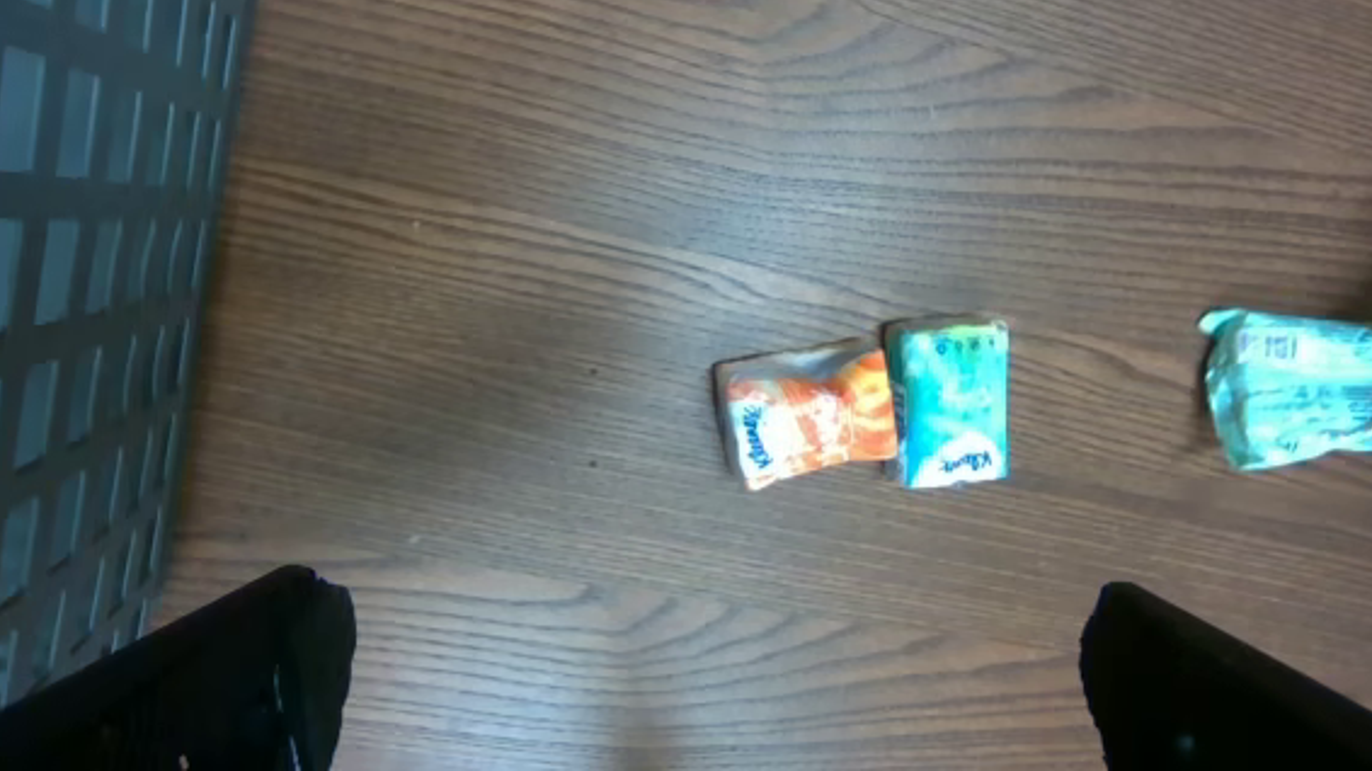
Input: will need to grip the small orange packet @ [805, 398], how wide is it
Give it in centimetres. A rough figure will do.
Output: 7
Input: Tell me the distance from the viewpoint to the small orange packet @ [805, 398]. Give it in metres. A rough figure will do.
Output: 0.34
